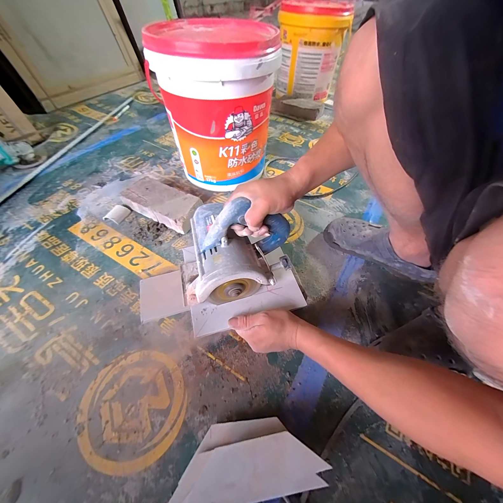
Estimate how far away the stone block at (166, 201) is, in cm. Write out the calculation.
Endpoints: (121, 191), (190, 225)
Actual size ≈ 21.5 cm
Size in pixels = √((190 - 121)² + (225 - 191)²) = 77 px
Focal length ≈ 210 px
Distance = focal length × actual size / size in pixels = 210 × 21.5 / 77 = 58.6 cm
